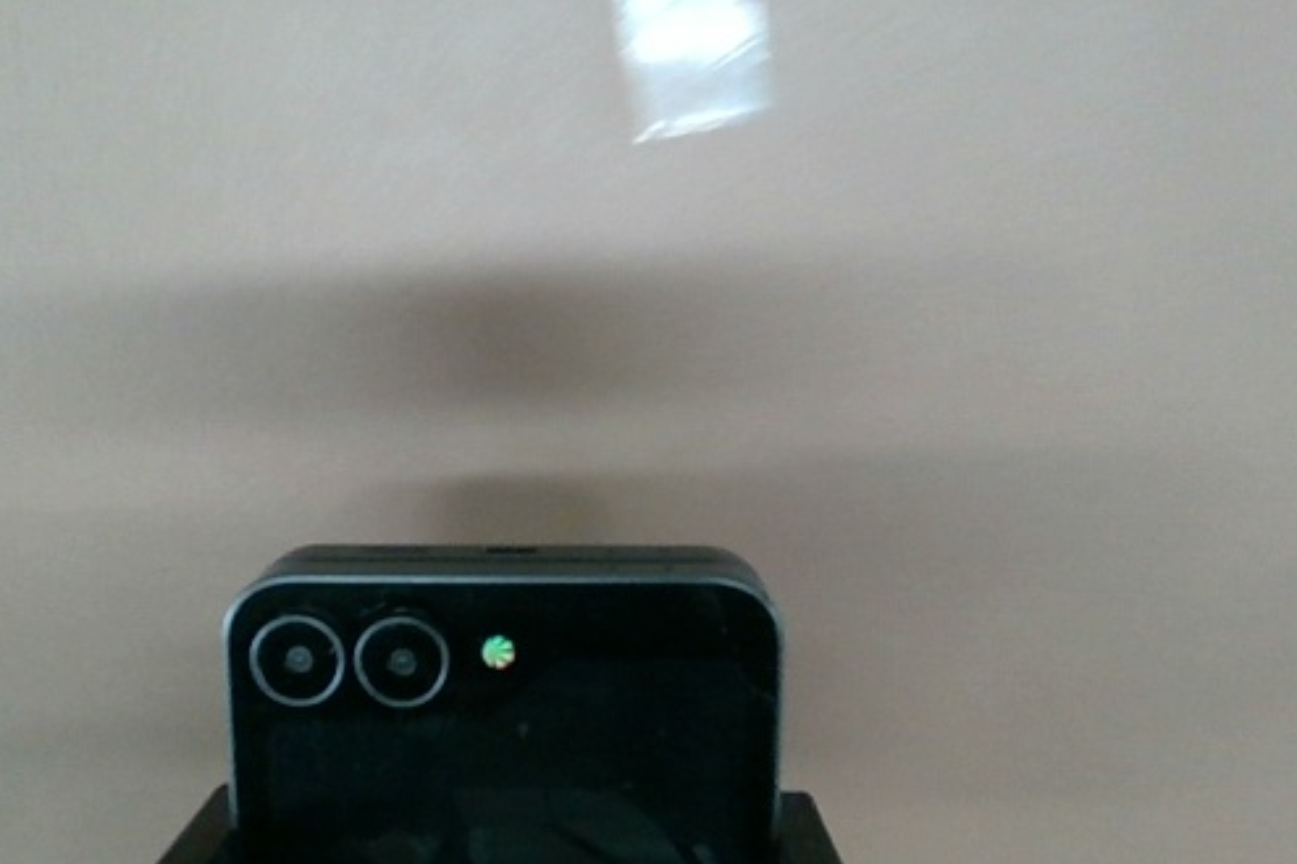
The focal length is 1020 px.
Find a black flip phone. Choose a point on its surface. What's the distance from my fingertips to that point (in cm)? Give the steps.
Where the fingertips would meet: at (514, 827), depth ≈ 16.4 cm
Black flip phone: at (508, 791), depth ≈ 13.0 cm
Ahead = object depth − fingertip depth = 13.0 − 16.4 = -3.4 cm
Right of the fingertips ≈ 0.1 cm
Down from the fingertips ≈ -1.7 cm
Straight-line distance = √(ahead² + right² + down²) = √((-3.4)² + 0.1² + (-1.7)²) = 3.8 cm
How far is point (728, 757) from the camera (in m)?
0.13
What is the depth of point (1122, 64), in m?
0.21
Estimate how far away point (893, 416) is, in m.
0.22
